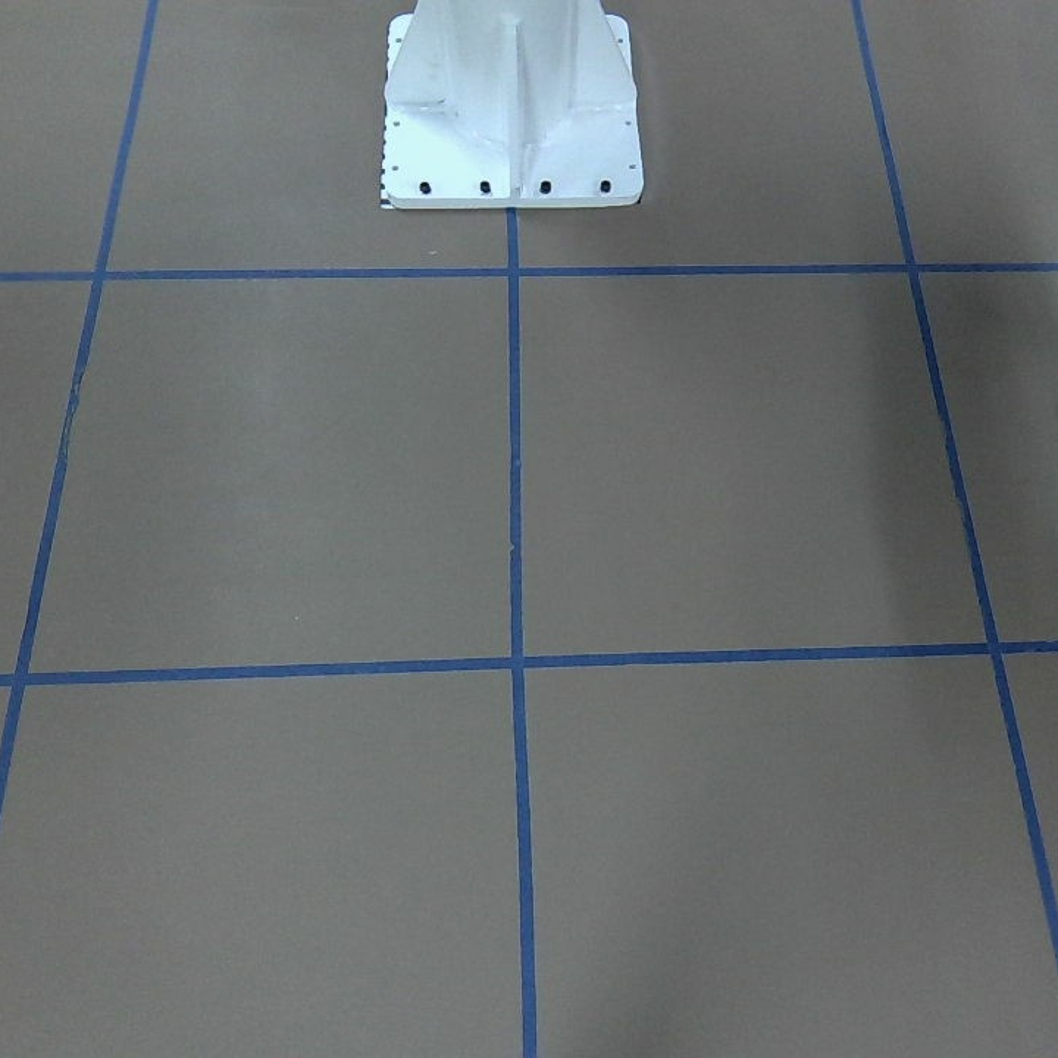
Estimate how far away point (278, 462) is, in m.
0.896
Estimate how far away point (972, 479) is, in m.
0.925
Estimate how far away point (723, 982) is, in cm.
74.2
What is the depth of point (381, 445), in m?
0.916
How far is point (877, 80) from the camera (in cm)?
112.7
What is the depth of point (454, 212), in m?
1.020
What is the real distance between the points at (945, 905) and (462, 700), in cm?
40.5
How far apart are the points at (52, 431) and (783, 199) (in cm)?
74.2
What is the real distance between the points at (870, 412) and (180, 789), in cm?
68.0
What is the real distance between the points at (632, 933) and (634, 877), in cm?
4.0
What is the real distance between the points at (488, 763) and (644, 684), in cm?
14.1
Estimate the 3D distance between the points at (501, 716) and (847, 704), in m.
0.283
